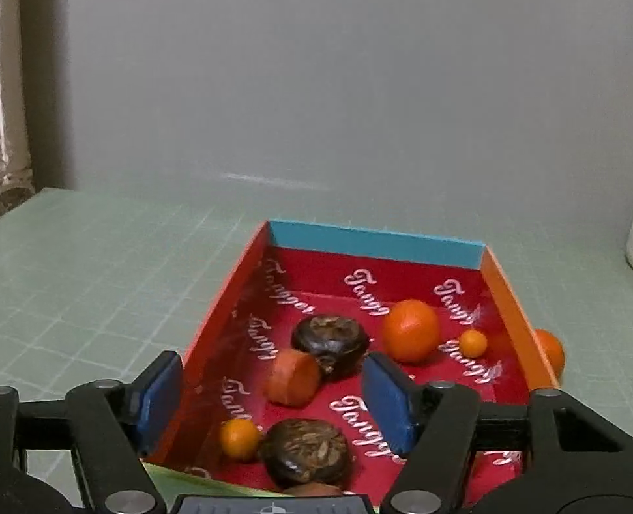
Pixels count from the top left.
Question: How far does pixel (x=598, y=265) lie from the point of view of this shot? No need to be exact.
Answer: ~18 inches

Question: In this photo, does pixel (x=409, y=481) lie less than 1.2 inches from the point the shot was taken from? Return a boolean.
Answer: false

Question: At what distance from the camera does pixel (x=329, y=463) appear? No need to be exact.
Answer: ~8 inches

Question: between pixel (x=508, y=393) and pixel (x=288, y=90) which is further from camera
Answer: pixel (x=288, y=90)

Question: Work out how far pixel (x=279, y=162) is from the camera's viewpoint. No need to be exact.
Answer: ~22 inches

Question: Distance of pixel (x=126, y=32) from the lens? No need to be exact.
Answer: ~21 inches

